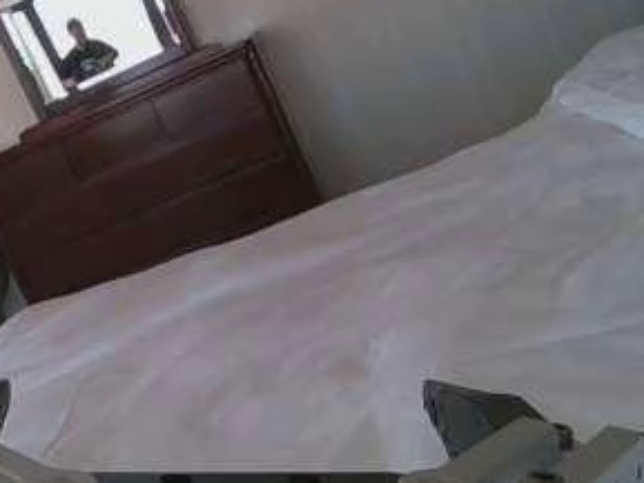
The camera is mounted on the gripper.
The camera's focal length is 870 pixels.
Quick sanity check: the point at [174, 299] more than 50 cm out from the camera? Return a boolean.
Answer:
True
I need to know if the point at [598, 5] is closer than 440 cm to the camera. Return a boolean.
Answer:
True
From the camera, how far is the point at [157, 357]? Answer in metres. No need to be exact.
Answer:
~1.10 m
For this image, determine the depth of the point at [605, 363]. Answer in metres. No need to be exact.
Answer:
~0.73 m
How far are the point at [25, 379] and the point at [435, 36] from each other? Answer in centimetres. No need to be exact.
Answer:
~252 cm
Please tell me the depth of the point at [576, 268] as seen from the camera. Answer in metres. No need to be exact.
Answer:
~0.88 m
